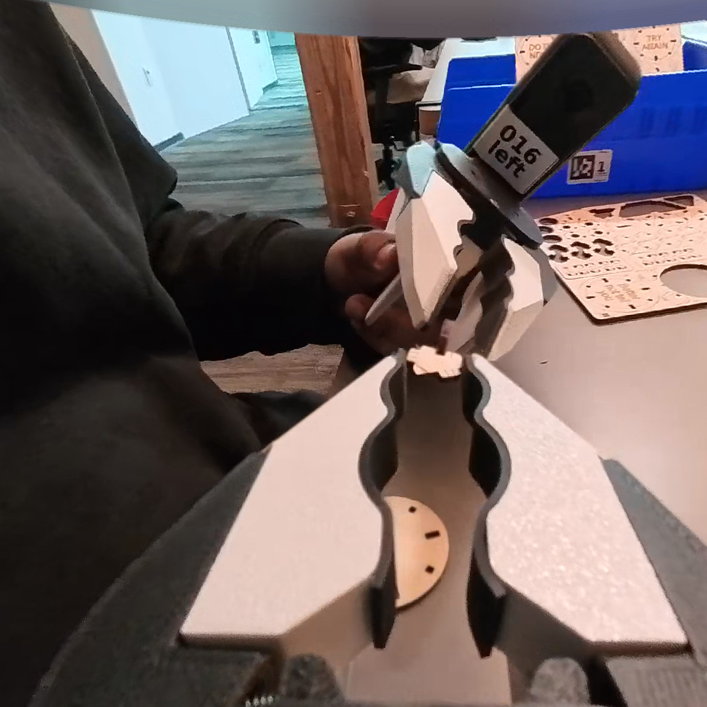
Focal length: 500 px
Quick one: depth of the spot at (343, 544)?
7.5 centimeters
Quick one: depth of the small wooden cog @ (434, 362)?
14.6 centimeters
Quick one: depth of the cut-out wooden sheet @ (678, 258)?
35.2 centimeters
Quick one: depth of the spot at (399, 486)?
22.8 centimeters
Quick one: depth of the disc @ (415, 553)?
19.4 centimeters
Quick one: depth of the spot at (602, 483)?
8.0 centimeters
